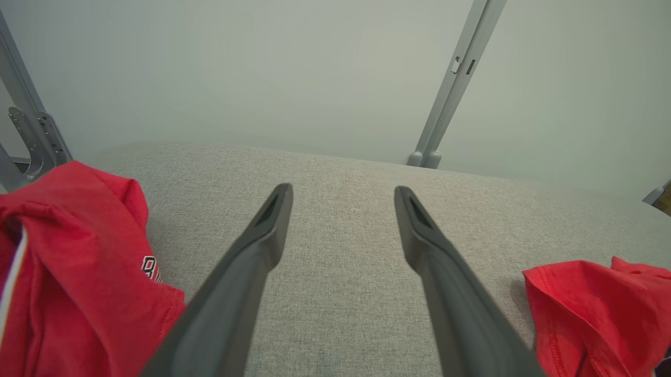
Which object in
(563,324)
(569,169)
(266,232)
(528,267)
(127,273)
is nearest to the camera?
(266,232)

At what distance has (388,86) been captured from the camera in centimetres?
56.0

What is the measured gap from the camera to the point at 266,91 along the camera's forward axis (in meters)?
0.53

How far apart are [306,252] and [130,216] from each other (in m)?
0.13

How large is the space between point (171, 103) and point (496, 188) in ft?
2.04

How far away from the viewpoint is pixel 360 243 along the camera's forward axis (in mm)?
244

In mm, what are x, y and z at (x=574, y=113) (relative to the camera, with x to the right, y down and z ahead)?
(589, -165, 601)

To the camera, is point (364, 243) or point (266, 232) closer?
point (266, 232)

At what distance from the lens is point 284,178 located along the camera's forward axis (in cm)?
30.5

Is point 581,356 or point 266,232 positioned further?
point 581,356

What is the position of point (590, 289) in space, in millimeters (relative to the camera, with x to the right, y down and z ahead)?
(199, 86, 188)

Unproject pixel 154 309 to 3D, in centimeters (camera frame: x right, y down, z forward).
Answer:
(-10.4, 7.4, 14.3)

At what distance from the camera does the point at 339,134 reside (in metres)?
0.62

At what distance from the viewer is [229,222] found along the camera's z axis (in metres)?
0.24

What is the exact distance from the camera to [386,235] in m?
0.26

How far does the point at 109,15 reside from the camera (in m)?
0.42

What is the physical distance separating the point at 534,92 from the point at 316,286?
66.9cm

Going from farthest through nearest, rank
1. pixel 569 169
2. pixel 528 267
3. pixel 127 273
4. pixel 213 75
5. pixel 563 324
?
pixel 569 169 > pixel 213 75 > pixel 528 267 > pixel 563 324 > pixel 127 273

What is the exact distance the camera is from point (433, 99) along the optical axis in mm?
583

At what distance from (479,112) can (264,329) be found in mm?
646

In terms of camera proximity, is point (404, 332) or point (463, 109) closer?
point (404, 332)

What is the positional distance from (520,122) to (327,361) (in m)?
0.70

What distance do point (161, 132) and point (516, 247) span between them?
678 mm
